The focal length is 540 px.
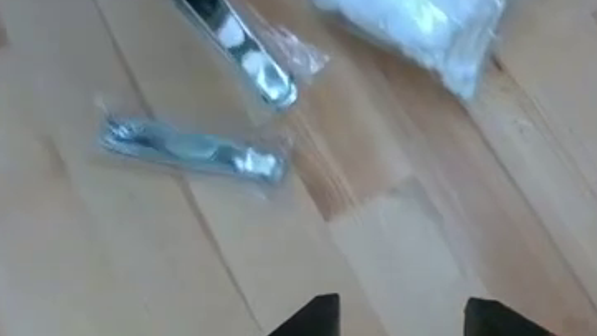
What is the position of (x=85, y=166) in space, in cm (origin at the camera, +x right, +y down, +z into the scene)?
(-9.2, 0.0, 24.5)

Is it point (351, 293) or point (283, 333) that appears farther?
point (351, 293)

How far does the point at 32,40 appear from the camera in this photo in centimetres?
26.9

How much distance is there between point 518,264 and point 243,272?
11.3 cm

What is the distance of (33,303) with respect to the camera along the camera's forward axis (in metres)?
0.227

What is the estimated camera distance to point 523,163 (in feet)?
0.736

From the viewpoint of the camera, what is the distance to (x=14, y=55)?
267mm

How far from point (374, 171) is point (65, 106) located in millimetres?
142

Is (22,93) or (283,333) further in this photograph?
(22,93)

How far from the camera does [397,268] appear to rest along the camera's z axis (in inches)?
8.47

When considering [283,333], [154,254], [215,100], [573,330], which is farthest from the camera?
[215,100]

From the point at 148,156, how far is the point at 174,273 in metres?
0.053

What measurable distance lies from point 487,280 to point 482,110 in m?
0.076

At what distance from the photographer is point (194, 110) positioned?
0.248 meters

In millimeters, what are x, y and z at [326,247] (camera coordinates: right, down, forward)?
(12, 33, 221)

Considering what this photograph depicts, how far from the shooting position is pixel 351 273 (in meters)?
0.217

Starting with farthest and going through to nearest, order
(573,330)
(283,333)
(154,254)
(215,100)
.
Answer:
(215,100) > (154,254) > (573,330) > (283,333)

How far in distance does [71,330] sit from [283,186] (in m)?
0.104

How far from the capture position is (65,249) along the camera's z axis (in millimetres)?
234

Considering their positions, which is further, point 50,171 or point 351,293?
point 50,171

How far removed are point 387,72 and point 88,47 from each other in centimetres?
13.9

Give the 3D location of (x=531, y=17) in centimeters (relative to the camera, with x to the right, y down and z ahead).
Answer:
(10.9, -7.0, 24.7)

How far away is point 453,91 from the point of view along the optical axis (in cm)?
23.6
